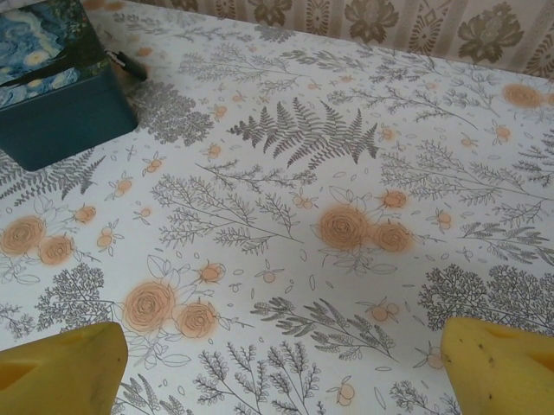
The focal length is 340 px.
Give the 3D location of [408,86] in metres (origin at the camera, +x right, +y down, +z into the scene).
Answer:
(0.149, -0.139, 0.389)

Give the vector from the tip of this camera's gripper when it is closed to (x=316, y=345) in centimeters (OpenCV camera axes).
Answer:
(2.6, 6.5, 15.2)

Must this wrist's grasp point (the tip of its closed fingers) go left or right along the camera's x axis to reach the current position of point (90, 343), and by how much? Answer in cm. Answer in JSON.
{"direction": "left", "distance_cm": 4.6}

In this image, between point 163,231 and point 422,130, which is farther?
point 422,130

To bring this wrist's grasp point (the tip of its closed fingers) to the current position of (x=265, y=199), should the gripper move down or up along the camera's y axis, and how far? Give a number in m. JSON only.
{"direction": "up", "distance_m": 0.043}

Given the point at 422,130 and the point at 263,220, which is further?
the point at 422,130

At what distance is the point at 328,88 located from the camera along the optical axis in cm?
39.2

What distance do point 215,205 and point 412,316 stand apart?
0.624ft

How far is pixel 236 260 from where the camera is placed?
28.4cm

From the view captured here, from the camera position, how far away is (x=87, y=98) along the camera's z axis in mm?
319

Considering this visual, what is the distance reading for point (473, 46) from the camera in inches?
16.23

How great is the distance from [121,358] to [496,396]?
93 mm

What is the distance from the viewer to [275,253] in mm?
285

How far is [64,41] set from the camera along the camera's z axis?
338 millimetres

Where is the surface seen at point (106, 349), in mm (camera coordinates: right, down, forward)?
(-44, 36, 85)

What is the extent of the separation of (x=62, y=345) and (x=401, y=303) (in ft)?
0.772

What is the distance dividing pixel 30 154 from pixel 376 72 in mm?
386

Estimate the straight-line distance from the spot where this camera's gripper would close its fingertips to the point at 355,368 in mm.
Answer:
171

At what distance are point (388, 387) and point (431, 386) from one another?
2.9 cm

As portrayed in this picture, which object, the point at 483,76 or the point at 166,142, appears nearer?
the point at 166,142

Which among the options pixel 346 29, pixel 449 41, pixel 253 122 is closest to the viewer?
pixel 253 122

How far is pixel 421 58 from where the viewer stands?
1.360 feet

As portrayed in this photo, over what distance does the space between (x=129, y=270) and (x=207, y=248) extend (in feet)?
0.220

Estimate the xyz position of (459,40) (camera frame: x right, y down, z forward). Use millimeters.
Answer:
(222, -206, 412)

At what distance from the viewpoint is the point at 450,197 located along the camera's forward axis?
1.007ft

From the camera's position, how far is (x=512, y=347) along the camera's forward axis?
71mm

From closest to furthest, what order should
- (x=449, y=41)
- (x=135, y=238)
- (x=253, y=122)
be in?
(x=135, y=238) → (x=253, y=122) → (x=449, y=41)
